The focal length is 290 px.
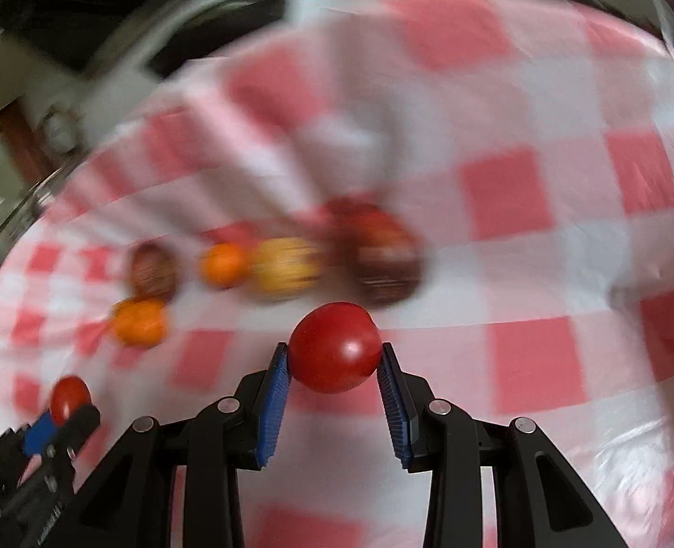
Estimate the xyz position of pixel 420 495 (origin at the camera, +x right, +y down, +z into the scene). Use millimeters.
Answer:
(39, 101, 101)

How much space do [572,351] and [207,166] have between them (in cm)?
26.4

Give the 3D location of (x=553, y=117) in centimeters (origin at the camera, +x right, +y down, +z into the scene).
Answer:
(12.8, -9.3, 11.6)

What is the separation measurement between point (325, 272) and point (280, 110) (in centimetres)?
12.2

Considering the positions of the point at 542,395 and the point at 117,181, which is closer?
the point at 542,395

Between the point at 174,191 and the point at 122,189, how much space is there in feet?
0.252

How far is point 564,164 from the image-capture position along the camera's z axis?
5.09 inches

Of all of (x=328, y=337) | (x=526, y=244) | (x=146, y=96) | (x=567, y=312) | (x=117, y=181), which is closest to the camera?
(x=328, y=337)

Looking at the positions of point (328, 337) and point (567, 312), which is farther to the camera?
point (567, 312)

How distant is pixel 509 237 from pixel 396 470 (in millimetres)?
151

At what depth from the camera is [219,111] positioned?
15.0cm

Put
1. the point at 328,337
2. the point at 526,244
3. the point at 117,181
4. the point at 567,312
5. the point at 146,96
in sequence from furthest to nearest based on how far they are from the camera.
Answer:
the point at 146,96
the point at 117,181
the point at 526,244
the point at 567,312
the point at 328,337

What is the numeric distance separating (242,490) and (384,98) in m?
0.231

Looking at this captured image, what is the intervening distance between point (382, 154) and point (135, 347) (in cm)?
28.4

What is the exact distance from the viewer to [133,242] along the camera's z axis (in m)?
0.270

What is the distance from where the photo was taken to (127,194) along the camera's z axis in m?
0.221

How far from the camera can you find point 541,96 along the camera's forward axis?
11.1 cm

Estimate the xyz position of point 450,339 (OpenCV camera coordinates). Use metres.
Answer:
(0.065, 0.037, 0.154)

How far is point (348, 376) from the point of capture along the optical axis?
105 millimetres

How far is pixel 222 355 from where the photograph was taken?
197 millimetres

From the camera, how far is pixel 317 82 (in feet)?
0.452

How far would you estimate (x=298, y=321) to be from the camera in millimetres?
198

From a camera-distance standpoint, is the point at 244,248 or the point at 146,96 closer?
the point at 244,248
